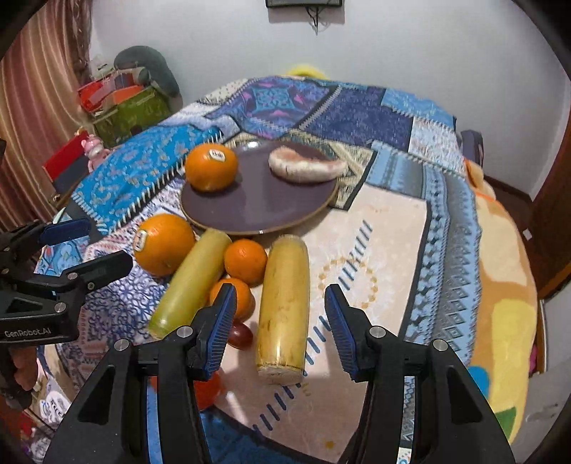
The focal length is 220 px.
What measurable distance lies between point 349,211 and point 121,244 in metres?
0.274

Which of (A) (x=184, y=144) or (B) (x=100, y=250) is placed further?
(A) (x=184, y=144)

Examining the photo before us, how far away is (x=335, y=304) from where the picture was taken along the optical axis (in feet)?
0.320

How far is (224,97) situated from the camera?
0.452 metres

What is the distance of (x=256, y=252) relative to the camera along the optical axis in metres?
0.179

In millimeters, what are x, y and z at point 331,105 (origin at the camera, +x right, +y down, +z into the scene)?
(122, -306, 438)

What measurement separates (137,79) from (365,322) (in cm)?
168.8

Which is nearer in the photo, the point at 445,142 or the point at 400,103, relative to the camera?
the point at 445,142

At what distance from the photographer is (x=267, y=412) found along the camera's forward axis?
0.118m

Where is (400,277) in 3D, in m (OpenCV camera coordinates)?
(0.113, 0.038, 0.181)

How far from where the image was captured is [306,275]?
6.54 inches

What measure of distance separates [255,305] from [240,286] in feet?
0.077

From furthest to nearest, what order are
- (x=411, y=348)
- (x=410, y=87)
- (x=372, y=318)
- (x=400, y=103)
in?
(x=410, y=87)
(x=400, y=103)
(x=372, y=318)
(x=411, y=348)

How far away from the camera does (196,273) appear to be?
0.168 metres

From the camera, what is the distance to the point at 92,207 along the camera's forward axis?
10.60 inches

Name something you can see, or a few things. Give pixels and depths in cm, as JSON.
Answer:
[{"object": "brown plate", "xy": [257, 211], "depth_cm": 24.2}, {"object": "red grape", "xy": [241, 336], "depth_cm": 14.9}, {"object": "pale curved fruit", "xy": [307, 166], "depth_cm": 24.0}]

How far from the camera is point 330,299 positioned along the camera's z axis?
0.104 meters

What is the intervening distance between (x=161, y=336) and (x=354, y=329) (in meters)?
0.133
